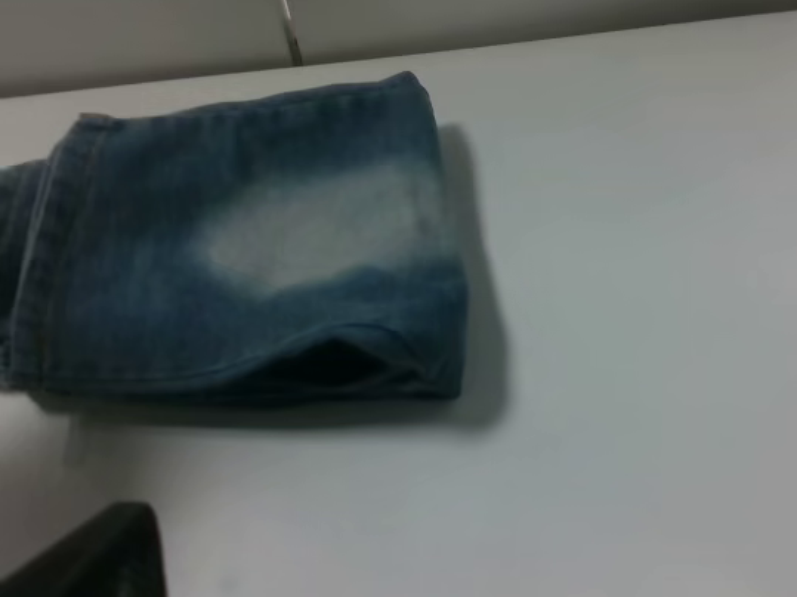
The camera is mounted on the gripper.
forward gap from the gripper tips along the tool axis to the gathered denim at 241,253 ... 382 mm
